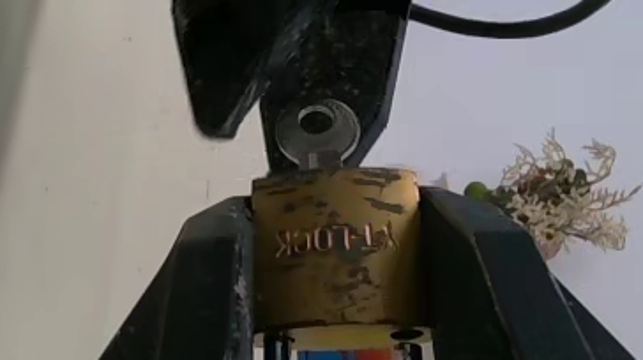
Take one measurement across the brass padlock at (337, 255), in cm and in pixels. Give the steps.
Actual span ≈ 2.4 cm
Endpoints: (334, 170), (342, 348)
Span in the image = sqrt((342 - 334)^2 + (348 - 170)^2) = 178 px
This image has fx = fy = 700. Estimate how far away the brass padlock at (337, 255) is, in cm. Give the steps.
Depth = focal length * actual span / span in the image = 700 * 2.4 / 178 = 9.4 cm
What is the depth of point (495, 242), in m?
0.078
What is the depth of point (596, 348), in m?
0.066
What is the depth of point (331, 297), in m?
0.088
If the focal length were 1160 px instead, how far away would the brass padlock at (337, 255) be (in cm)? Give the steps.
Depth = focal length * actual span / span in the image = 1160 * 2.4 / 178 = 15.6 cm
